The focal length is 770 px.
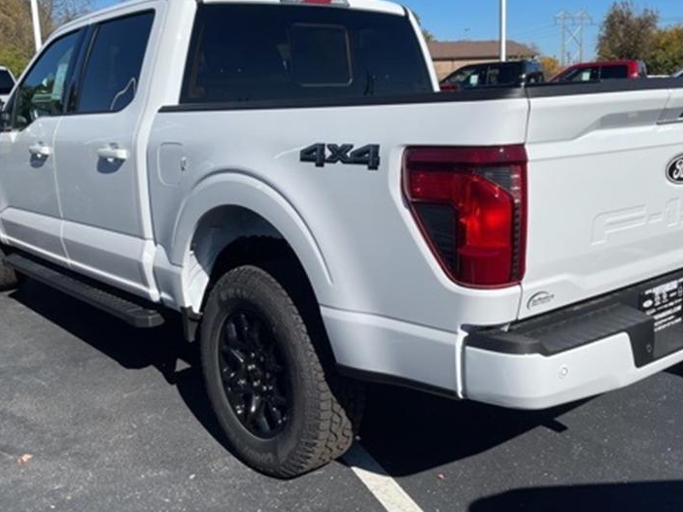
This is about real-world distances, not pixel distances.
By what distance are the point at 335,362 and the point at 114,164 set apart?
1.71 metres

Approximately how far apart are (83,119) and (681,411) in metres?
3.50

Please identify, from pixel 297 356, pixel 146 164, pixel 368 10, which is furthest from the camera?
pixel 368 10

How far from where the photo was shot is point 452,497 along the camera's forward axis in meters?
3.17

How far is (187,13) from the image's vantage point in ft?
12.1

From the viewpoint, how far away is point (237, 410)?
3435 millimetres

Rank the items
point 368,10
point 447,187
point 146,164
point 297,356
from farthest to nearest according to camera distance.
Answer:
1. point 368,10
2. point 146,164
3. point 297,356
4. point 447,187

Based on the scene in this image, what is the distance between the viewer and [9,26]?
38.0 m

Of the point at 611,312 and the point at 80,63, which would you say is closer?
the point at 611,312

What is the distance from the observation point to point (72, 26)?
4.73 metres

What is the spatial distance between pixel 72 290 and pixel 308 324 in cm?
200

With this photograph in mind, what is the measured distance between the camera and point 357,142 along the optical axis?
255cm

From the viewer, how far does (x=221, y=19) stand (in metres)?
3.82

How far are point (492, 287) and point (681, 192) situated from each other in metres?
1.02

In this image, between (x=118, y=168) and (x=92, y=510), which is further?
(x=118, y=168)

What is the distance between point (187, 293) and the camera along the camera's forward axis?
3576 millimetres

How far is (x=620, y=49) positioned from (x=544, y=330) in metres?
47.2

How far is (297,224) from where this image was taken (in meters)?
2.81

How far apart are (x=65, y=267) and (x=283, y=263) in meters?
2.17

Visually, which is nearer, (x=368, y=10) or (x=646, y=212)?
(x=646, y=212)

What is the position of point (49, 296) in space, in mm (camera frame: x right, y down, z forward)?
(-2369, 329, 6193)

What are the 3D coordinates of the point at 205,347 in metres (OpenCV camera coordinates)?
(-0.62, 0.42, 3.52)

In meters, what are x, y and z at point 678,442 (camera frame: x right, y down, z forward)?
(1.54, 0.85, 3.57)
